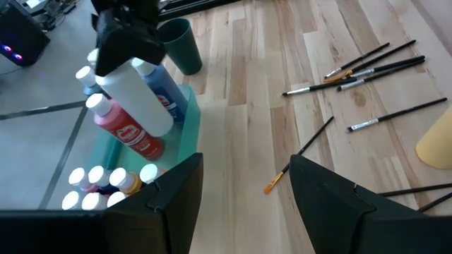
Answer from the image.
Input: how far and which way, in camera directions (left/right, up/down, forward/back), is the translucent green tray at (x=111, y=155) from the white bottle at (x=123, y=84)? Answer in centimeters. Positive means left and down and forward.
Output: (9.8, 10.9, 16.5)
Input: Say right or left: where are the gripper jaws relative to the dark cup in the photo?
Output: right
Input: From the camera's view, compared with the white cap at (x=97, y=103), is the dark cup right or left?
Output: right
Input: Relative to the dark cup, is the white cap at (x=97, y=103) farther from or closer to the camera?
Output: closer
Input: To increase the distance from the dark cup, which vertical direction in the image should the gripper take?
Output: down
